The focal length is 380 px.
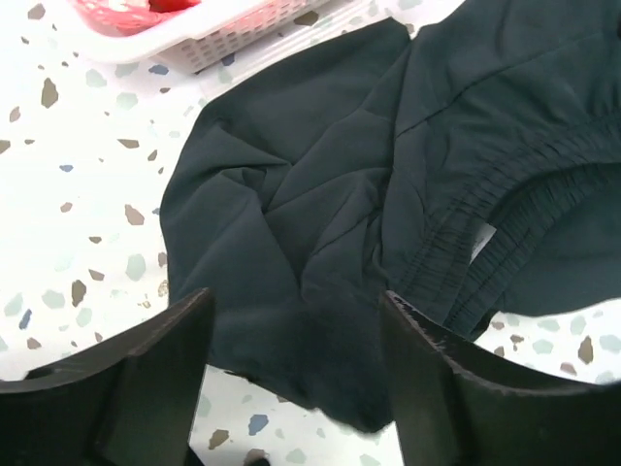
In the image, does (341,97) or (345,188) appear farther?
(341,97)

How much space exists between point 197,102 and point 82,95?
0.095m

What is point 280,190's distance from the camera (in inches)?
10.29

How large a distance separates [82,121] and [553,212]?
37.1 centimetres

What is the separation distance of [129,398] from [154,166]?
0.258 metres

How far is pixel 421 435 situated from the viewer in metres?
0.089

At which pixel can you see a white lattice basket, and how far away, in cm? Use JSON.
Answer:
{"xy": [233, 34], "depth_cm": 26.0}

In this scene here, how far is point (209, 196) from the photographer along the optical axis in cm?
24.8

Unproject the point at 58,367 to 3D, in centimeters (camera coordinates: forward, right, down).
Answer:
(7.4, -5.1, 2.6)

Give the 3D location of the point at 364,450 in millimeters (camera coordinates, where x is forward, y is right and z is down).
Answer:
(286, 36, 164)

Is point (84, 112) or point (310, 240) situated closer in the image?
point (310, 240)

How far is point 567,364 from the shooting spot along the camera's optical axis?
0.288m

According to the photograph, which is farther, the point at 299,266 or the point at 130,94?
the point at 130,94

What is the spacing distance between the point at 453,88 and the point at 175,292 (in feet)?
0.811

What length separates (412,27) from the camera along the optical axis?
30.6 centimetres

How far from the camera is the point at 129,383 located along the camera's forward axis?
0.252 ft

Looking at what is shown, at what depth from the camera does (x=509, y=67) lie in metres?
0.263

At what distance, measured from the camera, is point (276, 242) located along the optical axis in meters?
0.235
